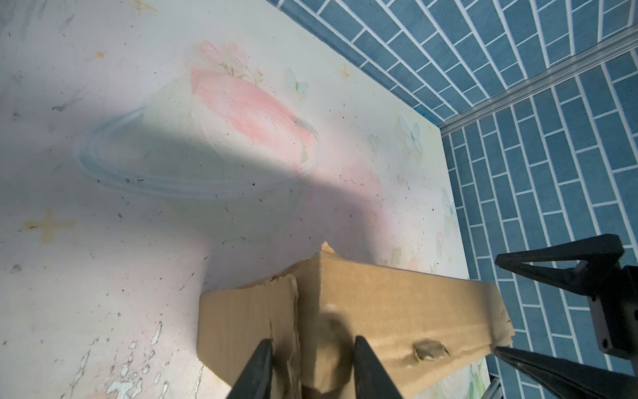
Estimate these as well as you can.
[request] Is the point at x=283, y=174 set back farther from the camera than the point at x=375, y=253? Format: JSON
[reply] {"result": false}
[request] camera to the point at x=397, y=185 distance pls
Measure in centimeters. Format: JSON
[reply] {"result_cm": 49.0}
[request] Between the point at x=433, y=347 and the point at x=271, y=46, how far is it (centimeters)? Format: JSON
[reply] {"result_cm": 39.4}
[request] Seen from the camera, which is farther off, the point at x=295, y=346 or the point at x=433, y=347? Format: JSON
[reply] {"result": "point at x=433, y=347"}
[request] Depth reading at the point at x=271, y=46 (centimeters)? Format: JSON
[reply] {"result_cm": 33.5}
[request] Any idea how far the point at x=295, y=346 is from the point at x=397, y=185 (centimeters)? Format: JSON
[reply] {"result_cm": 46.4}
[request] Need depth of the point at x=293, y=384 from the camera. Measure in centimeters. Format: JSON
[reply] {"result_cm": 8.2}
